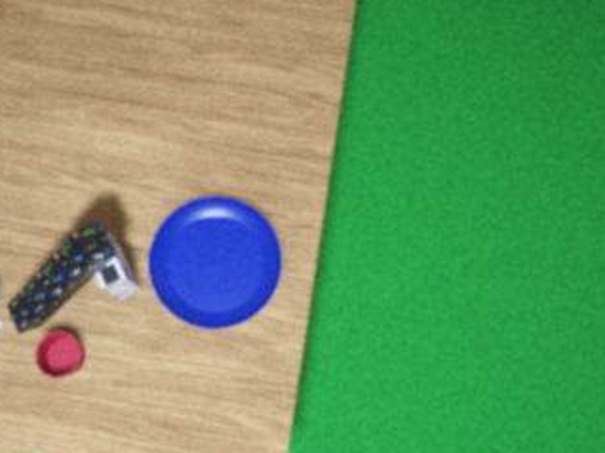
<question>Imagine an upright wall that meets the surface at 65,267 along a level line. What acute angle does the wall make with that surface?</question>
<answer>41°</answer>
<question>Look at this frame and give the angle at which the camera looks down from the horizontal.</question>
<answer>77°</answer>
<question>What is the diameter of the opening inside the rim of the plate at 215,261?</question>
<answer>19cm</answer>
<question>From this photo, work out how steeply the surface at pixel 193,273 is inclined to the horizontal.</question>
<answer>0°</answer>
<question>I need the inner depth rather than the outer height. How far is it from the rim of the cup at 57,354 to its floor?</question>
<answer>4cm</answer>
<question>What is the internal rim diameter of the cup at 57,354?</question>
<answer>6cm</answer>
